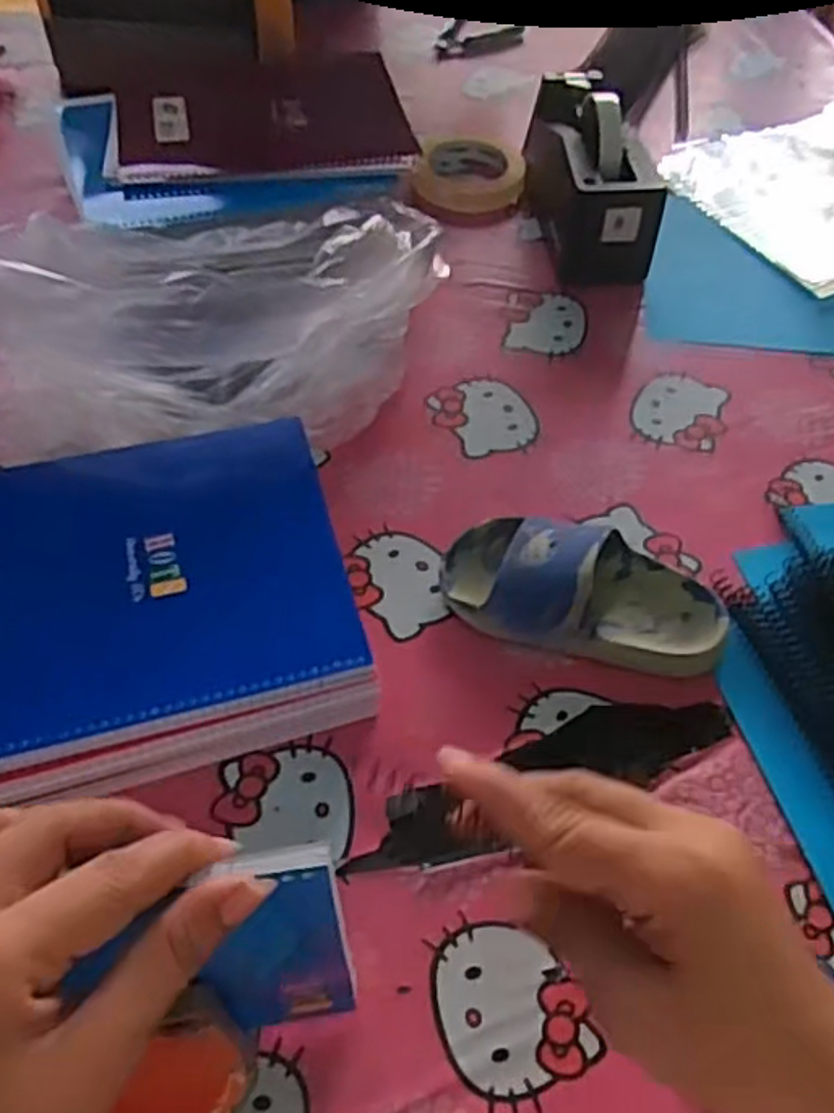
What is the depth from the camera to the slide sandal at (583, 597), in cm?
55.7
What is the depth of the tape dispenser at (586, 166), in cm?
79.6
